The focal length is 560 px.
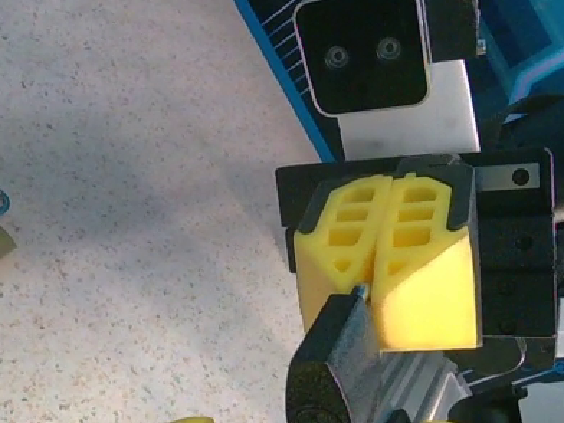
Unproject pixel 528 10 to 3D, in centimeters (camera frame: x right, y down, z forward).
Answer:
(28.5, -23.1, 64.3)

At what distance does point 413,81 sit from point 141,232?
259mm

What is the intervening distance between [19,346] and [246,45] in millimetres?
501

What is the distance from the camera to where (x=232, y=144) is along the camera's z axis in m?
0.558

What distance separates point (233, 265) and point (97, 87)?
174 millimetres

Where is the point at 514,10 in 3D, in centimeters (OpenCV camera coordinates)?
(27.0, -23.3, 64.9)

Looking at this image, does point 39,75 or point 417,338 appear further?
point 39,75

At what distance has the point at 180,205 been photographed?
450 mm

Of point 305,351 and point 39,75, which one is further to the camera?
point 39,75

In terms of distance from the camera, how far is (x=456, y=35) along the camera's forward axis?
0.184 metres

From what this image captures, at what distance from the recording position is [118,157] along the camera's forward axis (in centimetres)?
41.8

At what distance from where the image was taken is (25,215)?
0.331 meters

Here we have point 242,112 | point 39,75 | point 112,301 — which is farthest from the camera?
point 242,112

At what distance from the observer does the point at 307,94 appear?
2.565 feet

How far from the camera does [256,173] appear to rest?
0.571 metres

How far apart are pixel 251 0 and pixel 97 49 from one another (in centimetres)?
38.5

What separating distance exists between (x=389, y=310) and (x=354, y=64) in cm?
9.5

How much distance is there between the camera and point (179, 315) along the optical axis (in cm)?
38.9

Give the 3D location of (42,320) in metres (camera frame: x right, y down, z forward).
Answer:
(-0.130, 0.059, 0.307)

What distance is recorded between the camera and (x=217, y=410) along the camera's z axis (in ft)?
1.222

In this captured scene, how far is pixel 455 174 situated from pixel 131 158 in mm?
304

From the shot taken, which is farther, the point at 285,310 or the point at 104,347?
the point at 285,310

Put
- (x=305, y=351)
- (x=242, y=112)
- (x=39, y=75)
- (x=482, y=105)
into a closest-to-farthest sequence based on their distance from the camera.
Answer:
(x=305, y=351)
(x=39, y=75)
(x=242, y=112)
(x=482, y=105)
